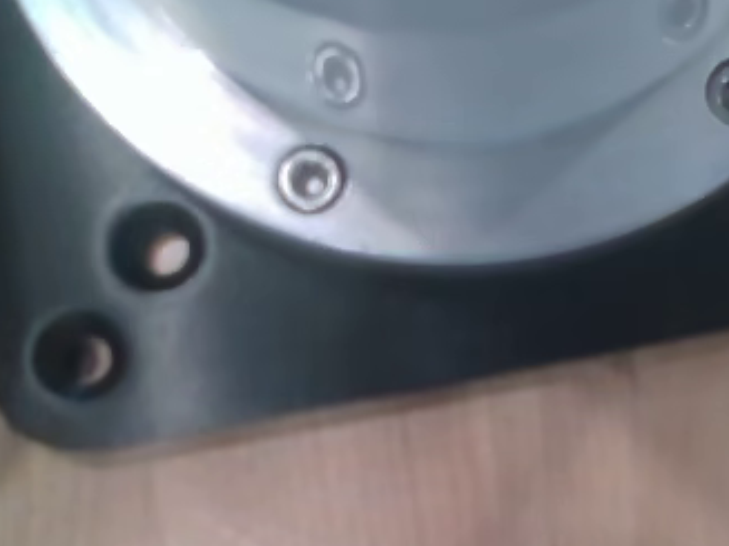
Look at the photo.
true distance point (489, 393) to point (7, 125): 7.2 cm
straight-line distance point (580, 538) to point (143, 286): 6.6 cm
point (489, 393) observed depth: 17.7 cm
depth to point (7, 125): 18.6 cm
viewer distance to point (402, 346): 17.6 cm
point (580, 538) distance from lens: 17.3 cm
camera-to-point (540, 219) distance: 15.9 cm
